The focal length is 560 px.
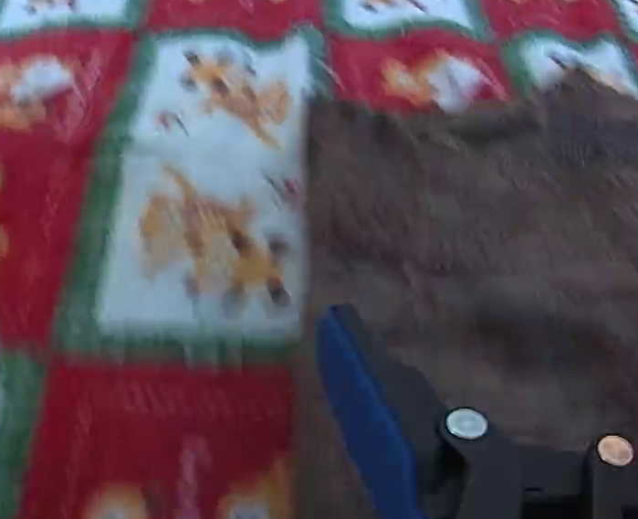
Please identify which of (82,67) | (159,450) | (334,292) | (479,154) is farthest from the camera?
(82,67)

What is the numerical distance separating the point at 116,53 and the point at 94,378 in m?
0.155

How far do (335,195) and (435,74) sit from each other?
10.1 cm

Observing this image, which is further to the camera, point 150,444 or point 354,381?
point 150,444

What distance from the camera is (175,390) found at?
0.153 meters

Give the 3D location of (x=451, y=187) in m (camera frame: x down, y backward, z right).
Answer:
(-0.022, -0.185, 0.046)

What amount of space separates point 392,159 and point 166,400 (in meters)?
0.105

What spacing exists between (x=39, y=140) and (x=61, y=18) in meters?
0.092

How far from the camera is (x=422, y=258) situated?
0.564 feet

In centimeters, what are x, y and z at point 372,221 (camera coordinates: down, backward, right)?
(-1.1, -17.6, 1.7)

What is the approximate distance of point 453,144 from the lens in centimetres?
19.5

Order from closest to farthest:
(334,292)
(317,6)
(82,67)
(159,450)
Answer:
(159,450)
(334,292)
(82,67)
(317,6)

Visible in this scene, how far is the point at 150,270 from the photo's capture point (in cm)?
17.1

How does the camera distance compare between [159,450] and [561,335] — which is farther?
[561,335]

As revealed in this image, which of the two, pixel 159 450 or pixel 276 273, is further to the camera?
pixel 276 273

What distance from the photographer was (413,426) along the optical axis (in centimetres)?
8.4

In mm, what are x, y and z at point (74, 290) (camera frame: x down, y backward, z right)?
(11, -162, -75)

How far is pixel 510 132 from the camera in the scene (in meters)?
0.205

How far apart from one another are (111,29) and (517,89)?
7.76 inches

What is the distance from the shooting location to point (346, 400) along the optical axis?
0.101m

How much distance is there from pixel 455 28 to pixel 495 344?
0.176 meters

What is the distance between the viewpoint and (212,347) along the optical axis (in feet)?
0.531

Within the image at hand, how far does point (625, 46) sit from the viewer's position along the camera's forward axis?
0.879 feet
